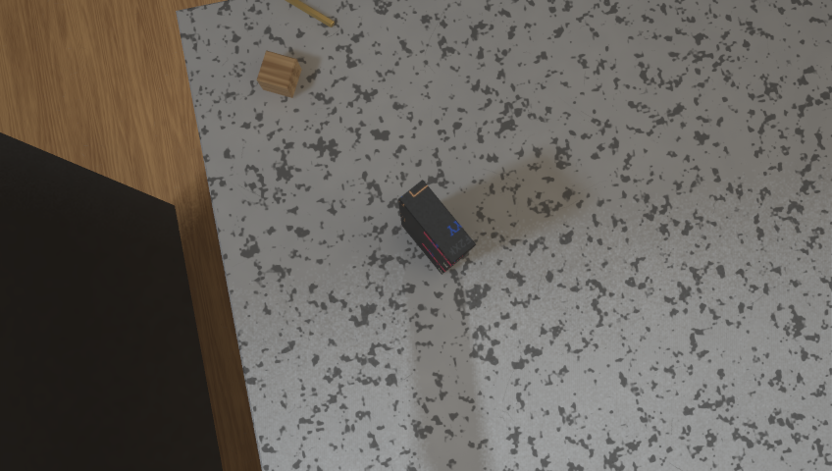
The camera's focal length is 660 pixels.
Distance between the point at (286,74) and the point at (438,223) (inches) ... 9
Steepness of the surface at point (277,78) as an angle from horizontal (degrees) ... 0
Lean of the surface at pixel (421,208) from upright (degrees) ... 90
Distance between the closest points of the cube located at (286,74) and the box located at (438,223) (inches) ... 6
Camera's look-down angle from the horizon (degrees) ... 84
